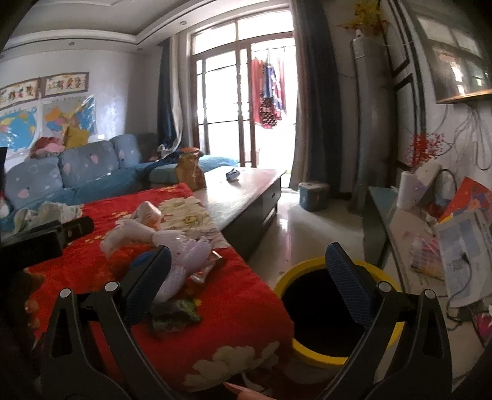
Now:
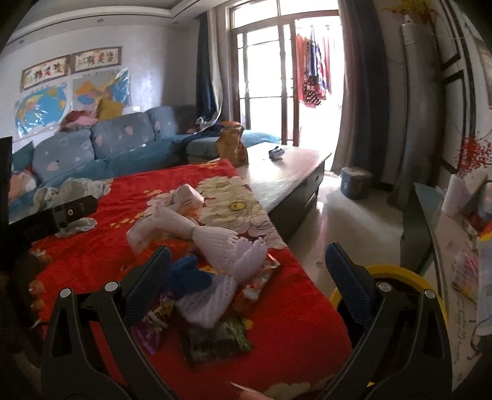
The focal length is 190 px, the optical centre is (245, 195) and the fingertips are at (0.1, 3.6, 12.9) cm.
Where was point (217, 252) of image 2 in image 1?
[170, 248]
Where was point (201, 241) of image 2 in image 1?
[158, 241]
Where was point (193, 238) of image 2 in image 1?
[152, 240]
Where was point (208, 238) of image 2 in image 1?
[163, 238]
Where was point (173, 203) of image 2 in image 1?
[137, 217]
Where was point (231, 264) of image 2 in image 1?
[181, 258]
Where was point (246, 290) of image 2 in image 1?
[194, 275]
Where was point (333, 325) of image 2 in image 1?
[269, 300]
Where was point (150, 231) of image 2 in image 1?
[119, 239]
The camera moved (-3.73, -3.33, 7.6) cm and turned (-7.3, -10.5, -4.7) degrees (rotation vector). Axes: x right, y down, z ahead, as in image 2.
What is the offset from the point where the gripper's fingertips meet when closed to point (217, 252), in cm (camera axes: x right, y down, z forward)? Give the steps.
Match in image 1: (170, 248)
Lens distortion: too large to triangulate
Depth ≈ 23.9 cm
Right of the camera ≈ -3.7 cm
Down from the camera ≈ 7.3 cm
Offset = (right, down, depth) − fingertips = (-3.7, 7.3, 23.9) − (0.1, 3.6, 12.9) = (-3.8, 3.7, 11.0) cm
Would the fingertips close on that exact spot? no
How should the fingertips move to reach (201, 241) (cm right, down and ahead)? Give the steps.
Match in image 1: (158, 241)
Lens distortion: too large to triangulate
Depth ≈ 25.4 cm
Right of the camera ≈ -6.2 cm
Down from the camera ≈ 6.3 cm
Offset = (right, down, depth) − fingertips = (-6.2, 6.3, 25.4) − (0.1, 3.6, 12.9) = (-6.3, 2.7, 12.5) cm
Would the fingertips close on that exact spot? no
